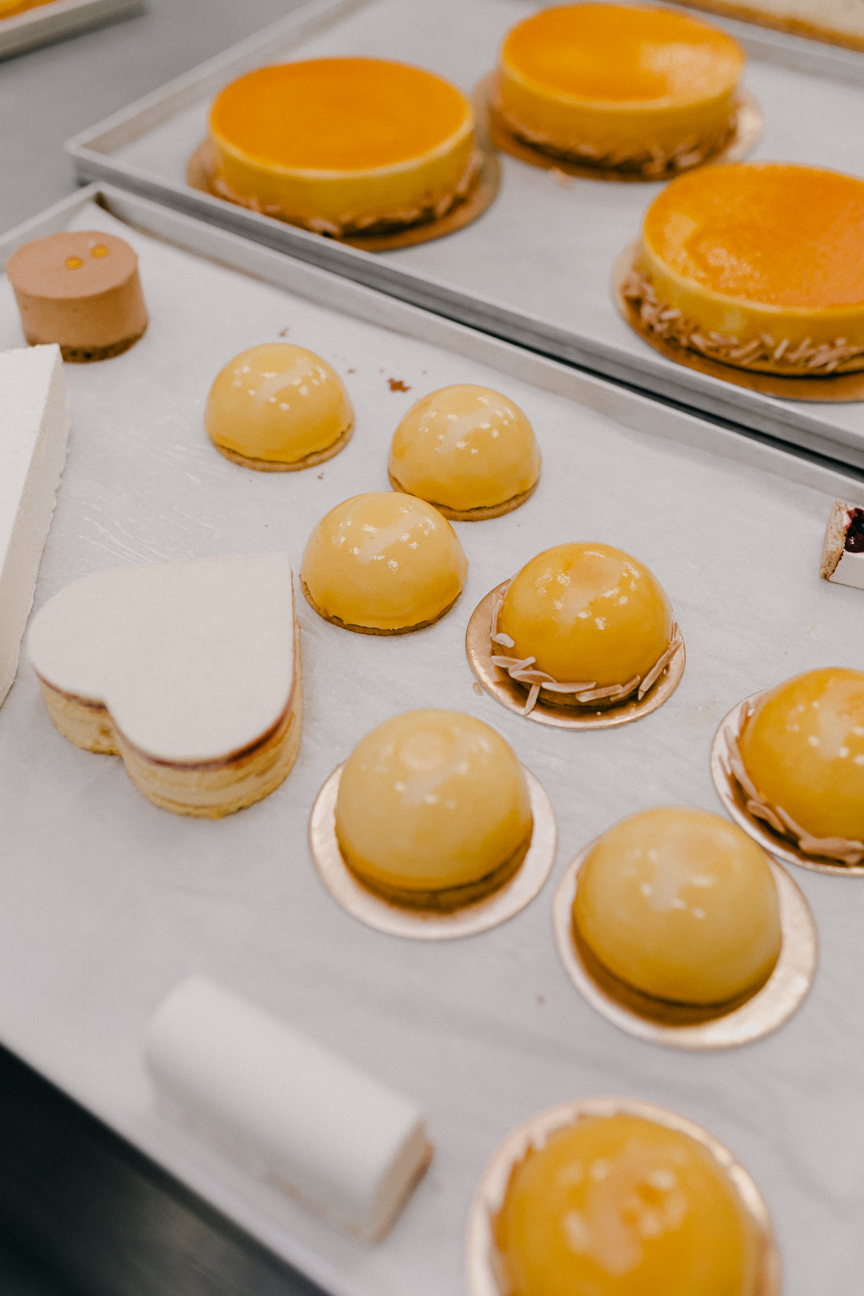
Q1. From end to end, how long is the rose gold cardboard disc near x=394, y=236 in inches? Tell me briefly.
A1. Somewhere around 6.6 inches.

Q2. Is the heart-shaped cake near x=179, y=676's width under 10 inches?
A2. Yep.

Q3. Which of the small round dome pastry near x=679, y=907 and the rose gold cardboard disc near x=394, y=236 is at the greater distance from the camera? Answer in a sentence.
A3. I'd go with the rose gold cardboard disc.

